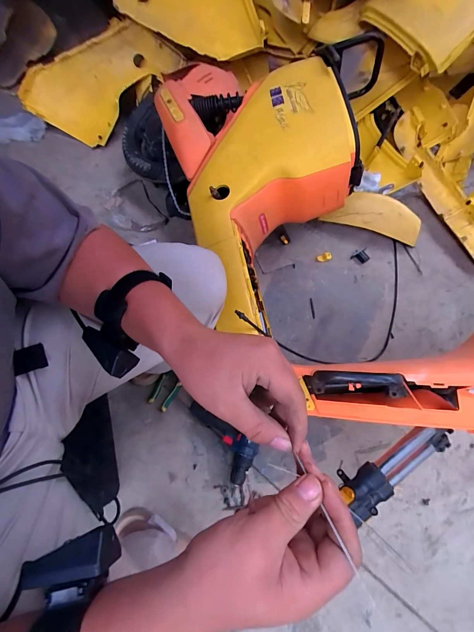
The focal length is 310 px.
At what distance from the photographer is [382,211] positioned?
0.931 m

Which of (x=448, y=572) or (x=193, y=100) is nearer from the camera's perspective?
(x=448, y=572)

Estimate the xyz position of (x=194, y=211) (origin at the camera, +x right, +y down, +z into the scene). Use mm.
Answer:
(-104, -257, 752)

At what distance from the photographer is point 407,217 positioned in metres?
0.918

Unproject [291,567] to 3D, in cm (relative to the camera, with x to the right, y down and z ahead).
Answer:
(3.5, 16.3, 19.8)

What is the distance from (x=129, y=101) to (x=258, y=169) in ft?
2.291

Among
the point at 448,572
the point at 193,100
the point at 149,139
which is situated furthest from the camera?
the point at 149,139

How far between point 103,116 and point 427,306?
1.281 metres

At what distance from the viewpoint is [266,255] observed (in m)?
0.999

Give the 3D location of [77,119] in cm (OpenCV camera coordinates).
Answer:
(-58.4, -72.0, 111.9)

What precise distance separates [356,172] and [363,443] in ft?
2.342

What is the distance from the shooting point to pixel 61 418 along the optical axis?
0.467 meters

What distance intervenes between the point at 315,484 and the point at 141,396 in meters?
0.713

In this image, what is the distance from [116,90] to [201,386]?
4.012ft

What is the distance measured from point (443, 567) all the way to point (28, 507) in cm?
87.9

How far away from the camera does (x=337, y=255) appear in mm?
1020

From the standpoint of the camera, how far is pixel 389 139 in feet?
3.615

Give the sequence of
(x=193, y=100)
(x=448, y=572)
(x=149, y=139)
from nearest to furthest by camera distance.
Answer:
(x=448, y=572)
(x=193, y=100)
(x=149, y=139)

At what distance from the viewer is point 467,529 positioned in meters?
0.745

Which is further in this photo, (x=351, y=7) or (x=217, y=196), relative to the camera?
(x=351, y=7)

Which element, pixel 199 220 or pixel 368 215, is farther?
pixel 368 215

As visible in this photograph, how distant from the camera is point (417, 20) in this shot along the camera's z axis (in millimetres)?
893

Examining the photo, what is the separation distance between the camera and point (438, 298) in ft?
3.183
